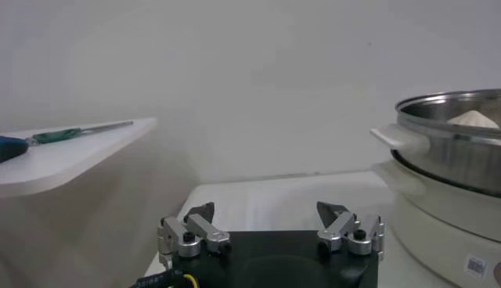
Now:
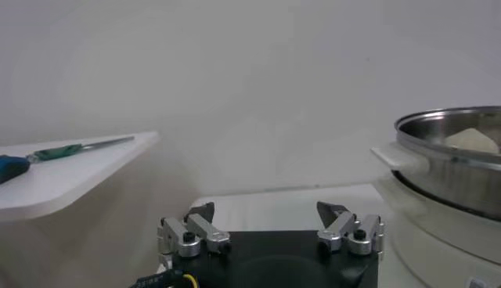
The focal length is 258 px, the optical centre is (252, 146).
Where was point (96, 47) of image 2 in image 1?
[94, 32]
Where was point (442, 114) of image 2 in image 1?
[444, 98]
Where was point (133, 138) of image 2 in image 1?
[132, 123]
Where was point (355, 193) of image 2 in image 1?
[355, 180]
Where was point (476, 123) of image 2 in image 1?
[478, 106]
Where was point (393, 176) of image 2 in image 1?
[392, 157]
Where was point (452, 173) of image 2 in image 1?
[452, 151]
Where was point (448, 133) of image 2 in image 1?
[450, 116]
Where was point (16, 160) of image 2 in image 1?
[13, 140]
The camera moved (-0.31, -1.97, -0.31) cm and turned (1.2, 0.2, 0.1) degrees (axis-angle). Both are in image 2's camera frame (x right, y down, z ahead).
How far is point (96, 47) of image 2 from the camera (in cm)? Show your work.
In image 1: (94, 32)
Lens distortion: small
Without the rotation = (94, 32) rotated by (-1.2, -0.2, -0.1) degrees = (94, 38)
Parallax in y = 38 - 47 = -9 px, too small to triangulate
Depth ≈ 61.8 cm
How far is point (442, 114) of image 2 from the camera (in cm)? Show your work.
In image 1: (444, 98)
Lens distortion: small
Without the rotation = (444, 98) rotated by (-1.2, -0.2, -0.1) degrees = (442, 103)
Parallax in y = 103 - 114 = -11 px
Pixels from centre = 103 - 146 = -43 px
Depth = (focal length × move down - pixels from centre × move ahead) / parallax = (258 × (-1.97) - (-43) × (-0.31)) / (-11) = (-508.26 - 13.33) / (-11) = -521.59 / (-11) = 47.4 cm
